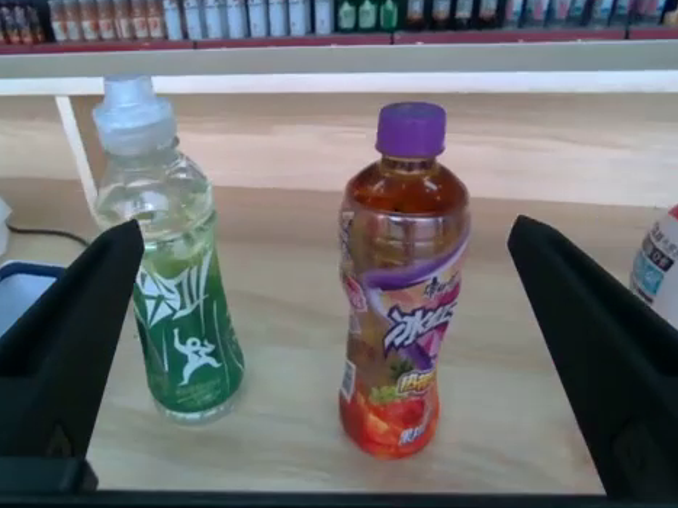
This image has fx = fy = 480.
Pixel (182, 34) sits deeper in the scene than pixel (84, 174), by 1.411 metres.
Pixel (179, 322) sits 0.260 metres from the camera.
The difference in camera distance, pixel (9, 150) minus pixel (415, 394), is 0.368 metres.
The scene depth at pixel (503, 205) is 0.532 metres.
The scene depth at pixel (632, 190) is 0.525 metres.
From pixel (182, 34) to pixel (415, 394) it is 2.049 metres.
